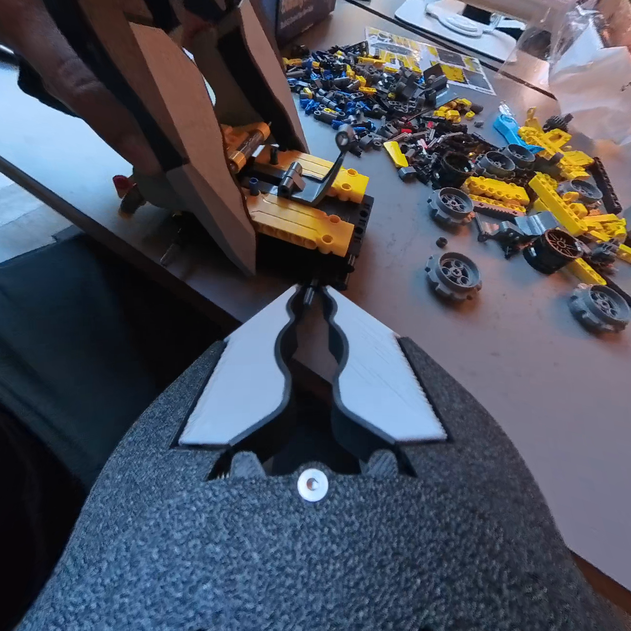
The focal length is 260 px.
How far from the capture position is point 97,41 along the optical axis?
0.263ft

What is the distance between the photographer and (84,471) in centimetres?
17.2

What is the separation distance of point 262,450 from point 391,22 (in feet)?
2.164

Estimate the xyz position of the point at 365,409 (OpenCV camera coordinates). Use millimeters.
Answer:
(13, 25, 71)

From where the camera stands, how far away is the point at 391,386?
0.078 metres

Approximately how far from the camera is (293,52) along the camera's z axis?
0.316 meters

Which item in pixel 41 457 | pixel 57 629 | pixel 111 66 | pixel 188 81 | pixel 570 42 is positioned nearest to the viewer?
pixel 57 629

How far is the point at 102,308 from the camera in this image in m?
0.233

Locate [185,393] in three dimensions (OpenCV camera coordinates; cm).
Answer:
(-3.7, 2.2, 7.5)

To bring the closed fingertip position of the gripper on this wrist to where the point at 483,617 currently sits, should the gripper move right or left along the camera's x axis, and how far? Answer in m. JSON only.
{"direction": "right", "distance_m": 0.024}

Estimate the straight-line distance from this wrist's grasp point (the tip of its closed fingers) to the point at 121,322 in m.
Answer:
0.188

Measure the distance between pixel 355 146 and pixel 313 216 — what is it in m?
0.141

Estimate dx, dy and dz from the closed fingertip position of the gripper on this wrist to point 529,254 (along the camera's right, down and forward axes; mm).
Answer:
(173, -35, 60)

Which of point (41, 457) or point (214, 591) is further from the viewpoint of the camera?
point (41, 457)

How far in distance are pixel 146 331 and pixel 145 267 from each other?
0.300 ft

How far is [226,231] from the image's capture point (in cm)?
13.1

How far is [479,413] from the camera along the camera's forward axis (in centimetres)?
7.0

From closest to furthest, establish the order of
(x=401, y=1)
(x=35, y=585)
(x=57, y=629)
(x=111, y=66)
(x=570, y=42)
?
(x=57, y=629), (x=111, y=66), (x=35, y=585), (x=570, y=42), (x=401, y=1)

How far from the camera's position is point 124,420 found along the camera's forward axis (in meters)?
0.196

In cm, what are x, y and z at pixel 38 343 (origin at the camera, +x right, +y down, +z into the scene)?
(-21.6, 2.2, 20.6)

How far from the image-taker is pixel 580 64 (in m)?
0.285

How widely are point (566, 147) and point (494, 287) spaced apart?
0.263m

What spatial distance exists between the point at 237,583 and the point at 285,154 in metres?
0.198

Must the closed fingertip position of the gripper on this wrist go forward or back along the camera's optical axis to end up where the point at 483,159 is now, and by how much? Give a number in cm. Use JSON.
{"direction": "forward", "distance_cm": 10.3}

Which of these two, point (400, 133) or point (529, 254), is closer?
point (529, 254)

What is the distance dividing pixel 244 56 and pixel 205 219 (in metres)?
0.088

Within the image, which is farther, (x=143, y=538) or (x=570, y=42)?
(x=570, y=42)
